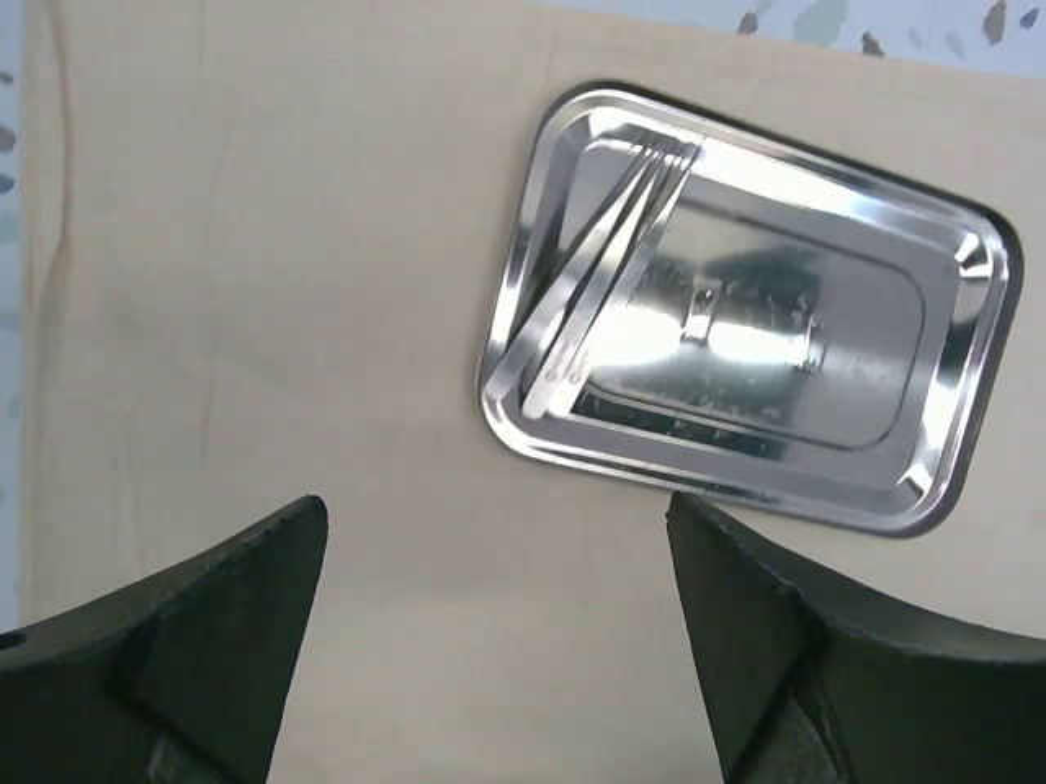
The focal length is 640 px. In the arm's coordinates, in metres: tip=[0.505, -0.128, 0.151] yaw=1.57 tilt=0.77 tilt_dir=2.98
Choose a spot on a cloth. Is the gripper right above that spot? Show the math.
Cloth: at (273, 187)
Where the gripper would land: (464, 429)
Offset right in the picture: about -0.076 m
Offset up in the picture: about 0.100 m
Picture right, in the arm's axes = (cos(yaw), sin(yaw)) = (cos(1.57), sin(1.57)) = (0.001, 1.000)
Picture up, in the arm's axes = (-sin(yaw), cos(yaw)) = (-1.000, 0.001)
Move = offset right * picture right + offset up * picture up = -0.076 * (0.001, 1.000) + 0.100 * (-1.000, 0.001) = (-0.100, -0.076) m
Goal = tip + move = (0.505, -0.128) + (-0.100, -0.076) = (0.405, -0.204) m
Distance to move = sqrt((-0.100)^2 + (-0.076)^2) = 0.126 m
Lined up (within 0.02 m)? 0.126 >= 0.02, so no
